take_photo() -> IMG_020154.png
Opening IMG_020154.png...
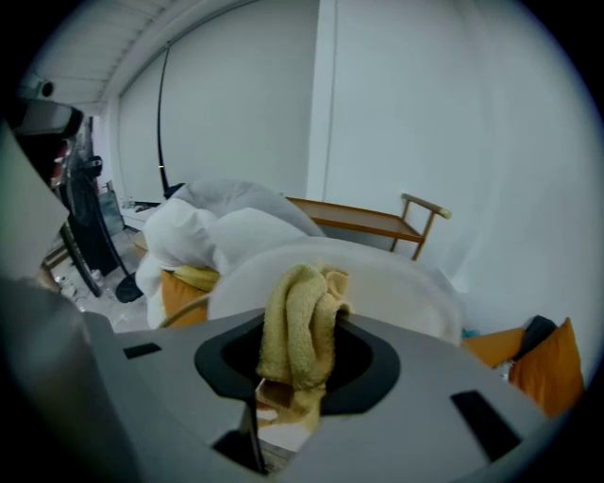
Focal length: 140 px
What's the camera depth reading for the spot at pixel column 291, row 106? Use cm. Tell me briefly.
Depth: 74 cm.
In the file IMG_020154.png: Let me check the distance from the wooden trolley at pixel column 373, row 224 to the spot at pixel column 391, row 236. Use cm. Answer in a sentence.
My estimate is 9 cm.
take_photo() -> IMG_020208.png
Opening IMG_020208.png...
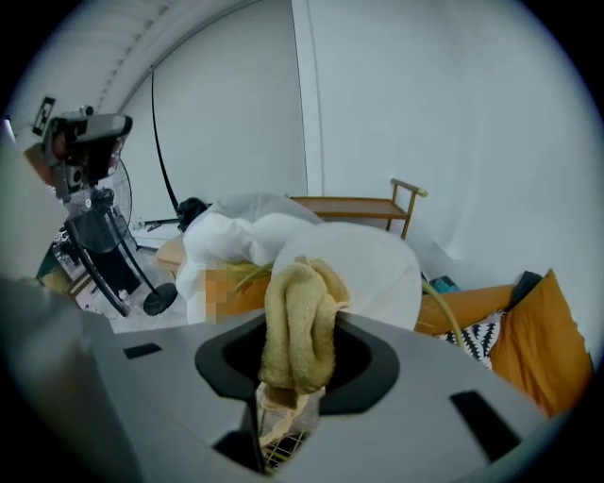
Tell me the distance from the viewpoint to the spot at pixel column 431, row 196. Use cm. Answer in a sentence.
The camera is 77 cm from the spot at pixel column 431, row 196.
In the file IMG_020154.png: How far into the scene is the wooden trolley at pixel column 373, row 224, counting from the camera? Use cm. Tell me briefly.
Somewhere near 56 cm.
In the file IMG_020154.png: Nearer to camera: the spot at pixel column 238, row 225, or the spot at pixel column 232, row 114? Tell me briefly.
Closer: the spot at pixel column 238, row 225
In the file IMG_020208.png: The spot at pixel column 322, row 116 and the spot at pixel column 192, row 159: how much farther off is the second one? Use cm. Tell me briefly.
Looks like 45 cm.
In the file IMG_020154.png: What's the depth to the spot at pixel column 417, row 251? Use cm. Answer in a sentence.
It's 51 cm away.
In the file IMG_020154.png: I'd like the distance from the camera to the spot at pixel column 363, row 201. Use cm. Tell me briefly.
Looks like 77 cm.
